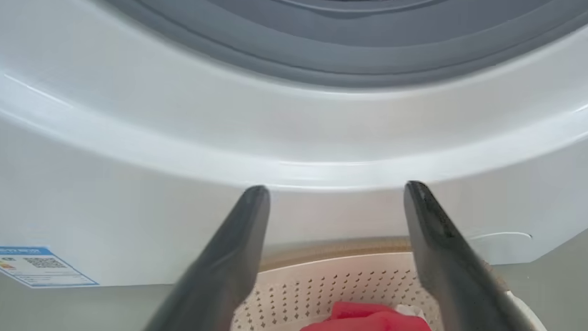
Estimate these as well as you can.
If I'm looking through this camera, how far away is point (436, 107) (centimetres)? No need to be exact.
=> 19 centimetres
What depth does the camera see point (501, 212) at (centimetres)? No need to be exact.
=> 28 centimetres
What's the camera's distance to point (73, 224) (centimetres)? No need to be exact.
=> 26 centimetres
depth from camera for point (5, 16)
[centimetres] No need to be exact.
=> 13 centimetres
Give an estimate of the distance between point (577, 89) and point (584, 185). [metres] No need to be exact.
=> 0.11 metres
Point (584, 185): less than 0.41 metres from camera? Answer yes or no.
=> yes
